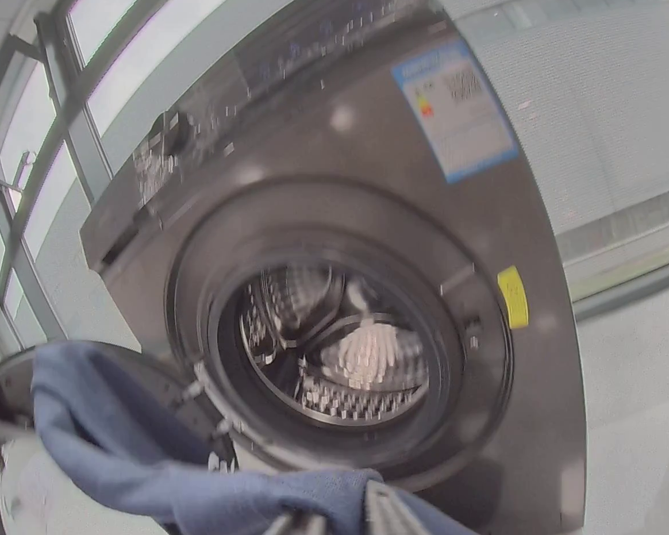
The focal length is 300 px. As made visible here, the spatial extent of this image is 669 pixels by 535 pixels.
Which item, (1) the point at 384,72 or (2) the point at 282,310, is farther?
(2) the point at 282,310

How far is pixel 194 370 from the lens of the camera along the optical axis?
16.83 inches

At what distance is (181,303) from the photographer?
0.397m

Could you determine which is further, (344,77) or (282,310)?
(282,310)

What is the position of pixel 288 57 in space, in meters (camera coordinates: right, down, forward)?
(-0.043, -0.197, 0.254)

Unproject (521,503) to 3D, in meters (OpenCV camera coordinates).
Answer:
(0.276, 0.330, 0.299)

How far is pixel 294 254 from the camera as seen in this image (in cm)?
31.5

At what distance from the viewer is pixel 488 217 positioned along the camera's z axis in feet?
0.802

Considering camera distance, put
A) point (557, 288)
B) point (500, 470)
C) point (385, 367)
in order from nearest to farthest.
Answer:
1. point (557, 288)
2. point (500, 470)
3. point (385, 367)

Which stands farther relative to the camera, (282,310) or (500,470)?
(282,310)

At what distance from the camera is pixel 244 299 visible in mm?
425

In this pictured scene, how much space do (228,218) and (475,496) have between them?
0.499m

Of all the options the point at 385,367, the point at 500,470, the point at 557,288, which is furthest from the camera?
the point at 385,367

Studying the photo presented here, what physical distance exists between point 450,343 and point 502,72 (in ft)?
3.194

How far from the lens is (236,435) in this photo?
439 millimetres

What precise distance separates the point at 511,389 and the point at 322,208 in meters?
0.275

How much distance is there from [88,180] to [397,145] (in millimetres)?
1664

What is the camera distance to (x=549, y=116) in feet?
2.630

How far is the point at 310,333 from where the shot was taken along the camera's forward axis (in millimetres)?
686

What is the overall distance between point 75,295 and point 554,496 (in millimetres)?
2619

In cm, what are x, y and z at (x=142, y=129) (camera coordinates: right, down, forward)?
(-93.4, -71.3, 129.1)

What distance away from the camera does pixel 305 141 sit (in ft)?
0.909

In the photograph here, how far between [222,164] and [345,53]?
0.536 ft
